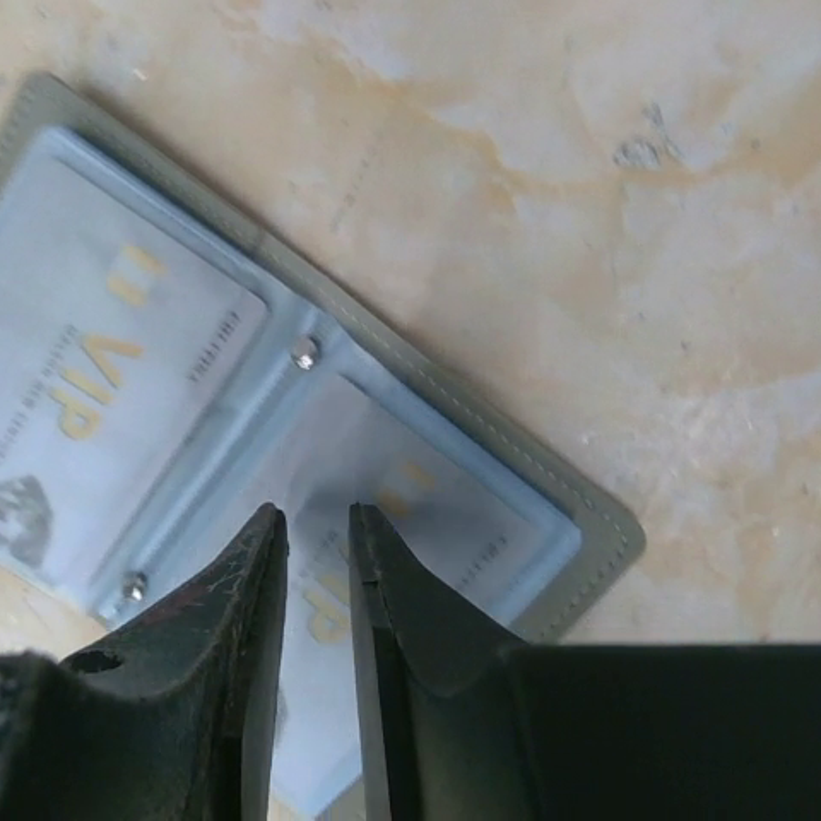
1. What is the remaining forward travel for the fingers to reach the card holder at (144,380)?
27 mm
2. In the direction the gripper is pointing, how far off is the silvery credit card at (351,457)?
13 mm
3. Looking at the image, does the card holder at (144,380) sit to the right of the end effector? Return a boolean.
false
